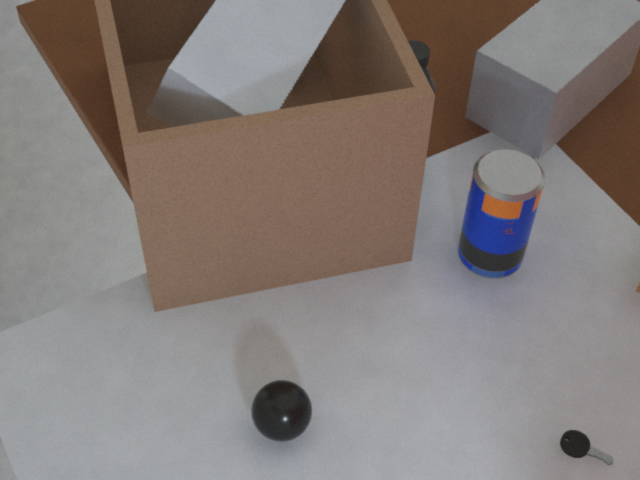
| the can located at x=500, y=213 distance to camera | 89.1 centimeters. |
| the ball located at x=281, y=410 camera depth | 81.2 centimeters. |
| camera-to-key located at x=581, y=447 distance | 84.6 centimeters. |
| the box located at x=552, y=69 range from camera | 102.7 centimeters. |
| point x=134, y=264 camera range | 192.8 centimeters. |
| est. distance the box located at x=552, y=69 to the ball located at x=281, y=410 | 47.6 centimeters. |
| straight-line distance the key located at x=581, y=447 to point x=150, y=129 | 57.3 centimeters. |
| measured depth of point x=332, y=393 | 88.0 centimeters. |
